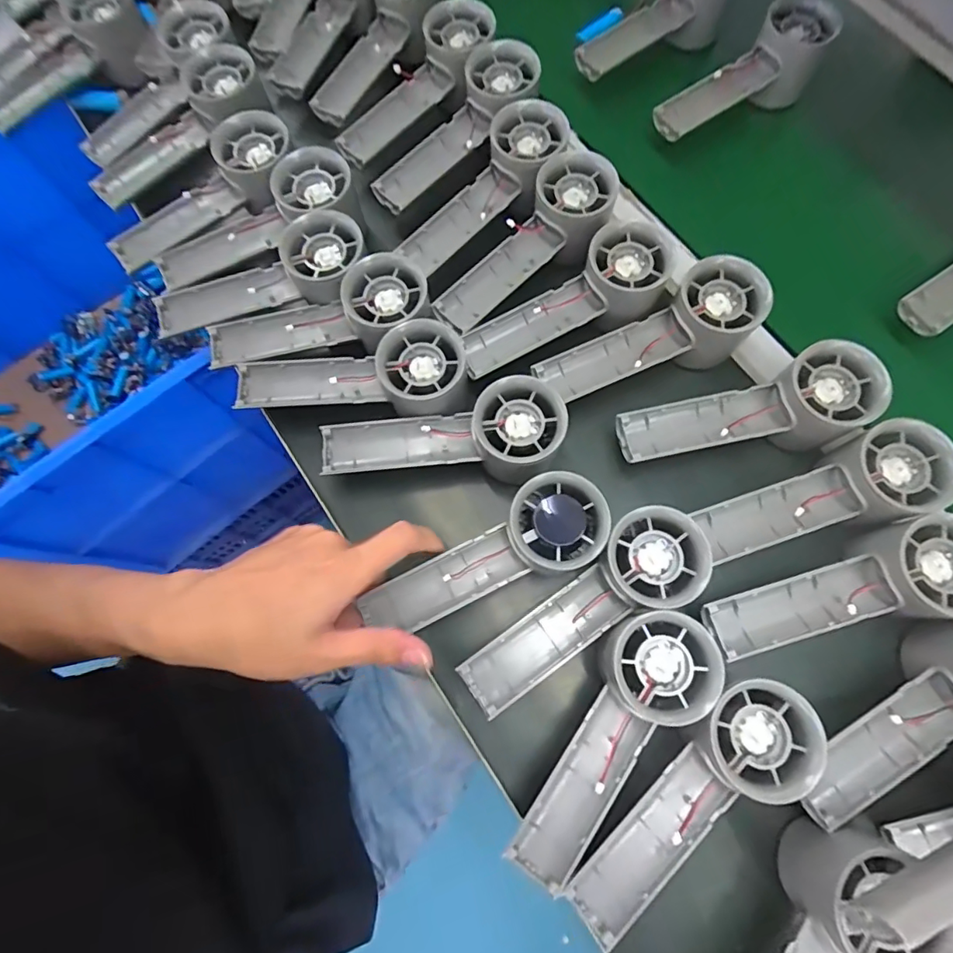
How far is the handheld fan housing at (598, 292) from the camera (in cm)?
35.9
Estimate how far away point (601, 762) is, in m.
0.273
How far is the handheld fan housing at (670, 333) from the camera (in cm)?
36.2
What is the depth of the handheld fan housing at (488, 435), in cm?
32.9
